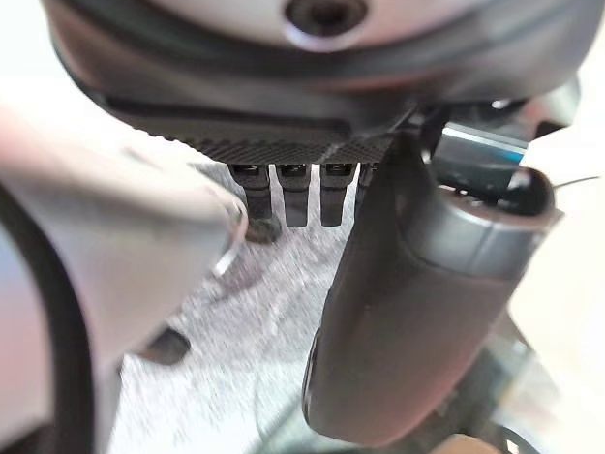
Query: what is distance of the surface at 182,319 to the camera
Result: 57.6 centimetres
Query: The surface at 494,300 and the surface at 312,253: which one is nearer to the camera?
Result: the surface at 494,300
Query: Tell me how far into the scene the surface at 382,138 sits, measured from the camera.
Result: 7.5 centimetres
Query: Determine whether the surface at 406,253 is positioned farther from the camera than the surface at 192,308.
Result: no
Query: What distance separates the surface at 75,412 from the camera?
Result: 13.3 centimetres
